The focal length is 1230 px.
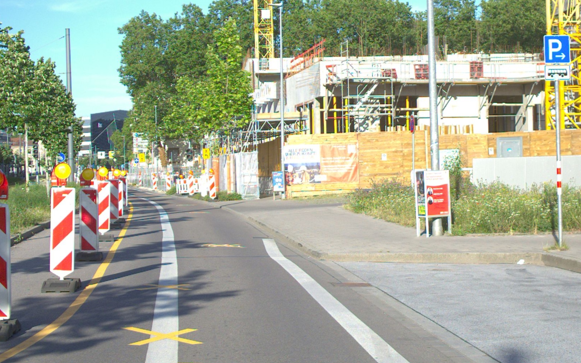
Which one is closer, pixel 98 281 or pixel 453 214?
pixel 98 281

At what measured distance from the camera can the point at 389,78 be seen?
69324 mm

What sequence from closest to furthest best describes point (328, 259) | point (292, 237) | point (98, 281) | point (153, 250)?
point (98, 281)
point (328, 259)
point (153, 250)
point (292, 237)

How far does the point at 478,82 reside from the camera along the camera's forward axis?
73.9m

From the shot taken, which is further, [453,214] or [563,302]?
[453,214]

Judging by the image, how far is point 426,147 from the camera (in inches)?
2148

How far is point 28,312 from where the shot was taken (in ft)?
42.0

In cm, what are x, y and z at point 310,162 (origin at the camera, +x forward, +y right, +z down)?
(5416, 89, -83)

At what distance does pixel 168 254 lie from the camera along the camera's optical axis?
21.8 meters

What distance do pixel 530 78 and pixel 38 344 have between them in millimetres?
64815

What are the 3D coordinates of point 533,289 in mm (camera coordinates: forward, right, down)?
(14590, 2895, 1280)

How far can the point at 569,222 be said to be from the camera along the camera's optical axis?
22400mm

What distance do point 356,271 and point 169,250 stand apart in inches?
212

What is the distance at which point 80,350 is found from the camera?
33.4 ft

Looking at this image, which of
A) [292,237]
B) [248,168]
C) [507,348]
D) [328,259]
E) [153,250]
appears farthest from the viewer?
[248,168]

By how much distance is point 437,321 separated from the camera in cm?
1220

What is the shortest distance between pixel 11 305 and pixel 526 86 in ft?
217

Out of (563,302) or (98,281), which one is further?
(98,281)

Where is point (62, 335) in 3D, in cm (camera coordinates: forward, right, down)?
(1112, -207, 139)

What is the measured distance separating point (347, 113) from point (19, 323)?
199ft

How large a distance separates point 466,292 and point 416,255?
471 centimetres

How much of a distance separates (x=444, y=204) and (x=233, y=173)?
164 feet

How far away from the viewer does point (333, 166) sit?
54222 millimetres
